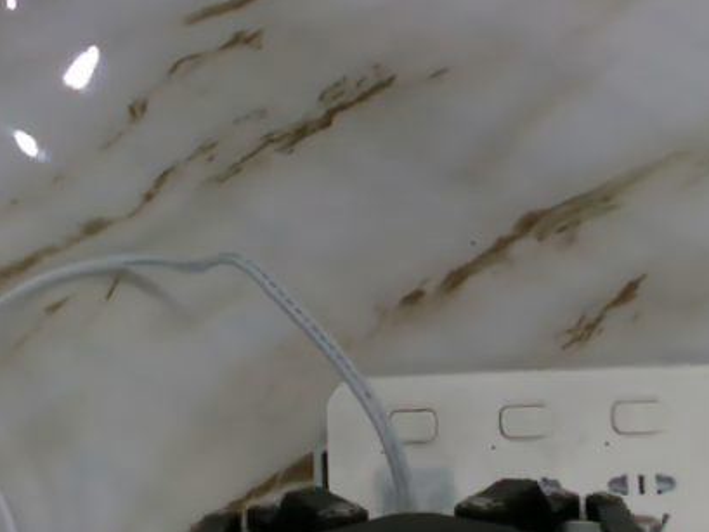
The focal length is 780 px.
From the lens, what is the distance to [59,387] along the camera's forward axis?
33.8 cm

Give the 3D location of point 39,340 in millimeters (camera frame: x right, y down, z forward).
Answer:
(-131, 31, 340)

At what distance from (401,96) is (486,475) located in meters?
0.160

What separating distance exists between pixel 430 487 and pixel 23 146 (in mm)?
224

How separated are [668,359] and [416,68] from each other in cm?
16.1

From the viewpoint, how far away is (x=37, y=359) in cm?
34.0

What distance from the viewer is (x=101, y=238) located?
34.2 cm

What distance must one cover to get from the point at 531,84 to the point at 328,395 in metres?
0.157

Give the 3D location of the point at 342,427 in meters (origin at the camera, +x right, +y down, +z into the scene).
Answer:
(-0.005, 0.062, 0.299)

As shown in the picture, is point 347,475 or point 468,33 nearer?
point 347,475

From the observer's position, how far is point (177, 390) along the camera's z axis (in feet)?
1.091

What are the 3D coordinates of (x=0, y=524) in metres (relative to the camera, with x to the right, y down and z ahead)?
(-0.145, 0.107, 0.334)

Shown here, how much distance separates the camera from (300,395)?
32.7 centimetres

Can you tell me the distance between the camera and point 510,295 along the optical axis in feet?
1.055

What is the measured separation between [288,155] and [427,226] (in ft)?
0.218

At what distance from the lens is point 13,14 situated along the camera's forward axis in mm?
357

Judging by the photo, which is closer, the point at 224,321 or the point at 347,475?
the point at 347,475

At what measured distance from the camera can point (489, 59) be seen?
0.332 m

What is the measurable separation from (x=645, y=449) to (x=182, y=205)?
0.212 m

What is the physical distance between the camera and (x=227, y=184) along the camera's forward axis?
339mm

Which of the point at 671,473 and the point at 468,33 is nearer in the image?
the point at 671,473
